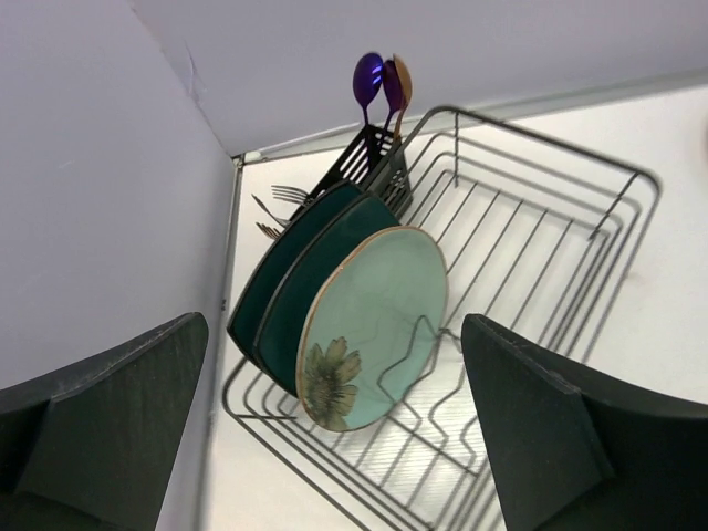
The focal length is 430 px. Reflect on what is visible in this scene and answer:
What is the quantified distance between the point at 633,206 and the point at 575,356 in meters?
0.202

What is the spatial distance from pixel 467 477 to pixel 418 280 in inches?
7.91

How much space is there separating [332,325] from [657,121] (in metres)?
0.516

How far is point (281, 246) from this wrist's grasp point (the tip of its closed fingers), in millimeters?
210

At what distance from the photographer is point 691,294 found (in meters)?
0.448

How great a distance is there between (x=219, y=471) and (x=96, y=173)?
0.337 metres

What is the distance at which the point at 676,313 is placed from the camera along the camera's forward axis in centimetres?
44.3

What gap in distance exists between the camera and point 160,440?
0.377 ft

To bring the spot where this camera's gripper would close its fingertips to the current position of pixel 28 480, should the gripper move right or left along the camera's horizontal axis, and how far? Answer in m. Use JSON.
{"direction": "left", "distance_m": 0.046}

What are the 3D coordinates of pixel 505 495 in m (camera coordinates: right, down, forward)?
(0.040, 0.057, 0.110)

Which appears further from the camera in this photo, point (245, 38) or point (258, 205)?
point (258, 205)

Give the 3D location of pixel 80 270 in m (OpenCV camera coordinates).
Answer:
(-0.234, -0.002, 0.372)

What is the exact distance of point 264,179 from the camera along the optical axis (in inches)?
26.08

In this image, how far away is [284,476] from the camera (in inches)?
18.03

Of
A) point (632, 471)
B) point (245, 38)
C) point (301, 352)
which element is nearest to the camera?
point (632, 471)

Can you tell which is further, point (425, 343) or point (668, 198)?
point (668, 198)

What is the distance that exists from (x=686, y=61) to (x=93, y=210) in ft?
2.413

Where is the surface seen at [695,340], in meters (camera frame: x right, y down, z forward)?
(0.347, 0.068, 0.428)

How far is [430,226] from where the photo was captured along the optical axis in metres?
0.550

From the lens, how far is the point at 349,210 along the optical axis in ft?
1.178

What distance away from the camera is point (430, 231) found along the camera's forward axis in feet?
1.793

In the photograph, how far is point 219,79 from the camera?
0.572m

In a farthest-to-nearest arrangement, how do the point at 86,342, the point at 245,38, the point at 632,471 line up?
the point at 245,38
the point at 86,342
the point at 632,471

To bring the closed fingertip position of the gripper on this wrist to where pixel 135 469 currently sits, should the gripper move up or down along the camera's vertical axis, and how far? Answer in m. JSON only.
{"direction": "down", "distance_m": 0.030}

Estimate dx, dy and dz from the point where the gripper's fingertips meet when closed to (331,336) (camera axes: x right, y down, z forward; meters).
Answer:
(-0.009, 0.036, 0.205)

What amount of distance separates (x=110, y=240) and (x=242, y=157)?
330mm

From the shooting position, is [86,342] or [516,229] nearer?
[86,342]
